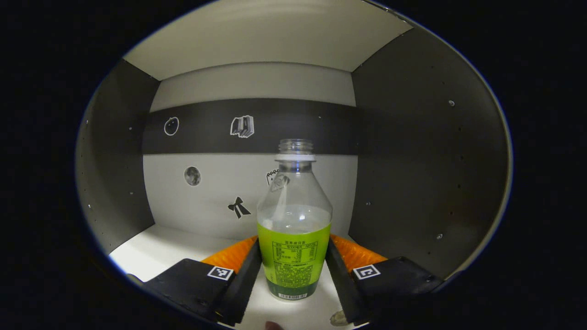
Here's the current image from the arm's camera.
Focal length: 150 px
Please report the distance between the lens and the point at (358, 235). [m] about 0.240 m
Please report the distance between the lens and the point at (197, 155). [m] about 0.228 m
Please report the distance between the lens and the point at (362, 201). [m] about 0.245 m
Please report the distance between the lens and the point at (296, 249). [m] about 0.089 m
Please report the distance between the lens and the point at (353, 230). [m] about 0.264 m
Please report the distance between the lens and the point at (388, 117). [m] about 0.172 m
